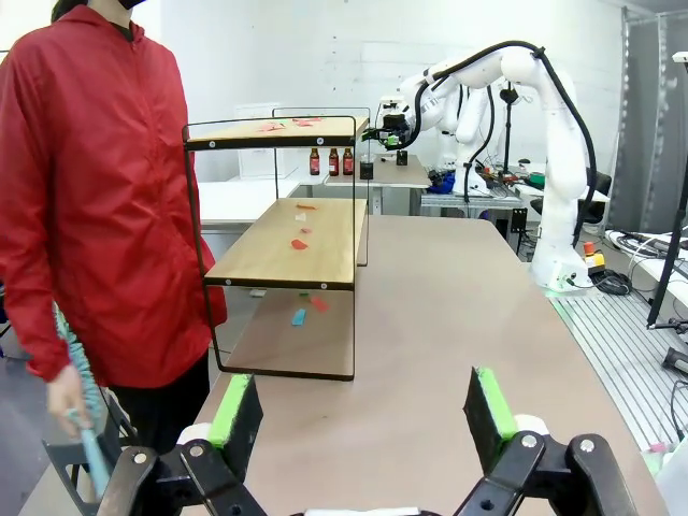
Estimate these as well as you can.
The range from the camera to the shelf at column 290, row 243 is 2.0 ft.
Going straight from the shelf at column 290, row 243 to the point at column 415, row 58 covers 10.9 ft.
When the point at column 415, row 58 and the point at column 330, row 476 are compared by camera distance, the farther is the point at column 415, row 58.
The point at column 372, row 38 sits 10.4 ft from the camera.
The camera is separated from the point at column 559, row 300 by 3.3 ft.
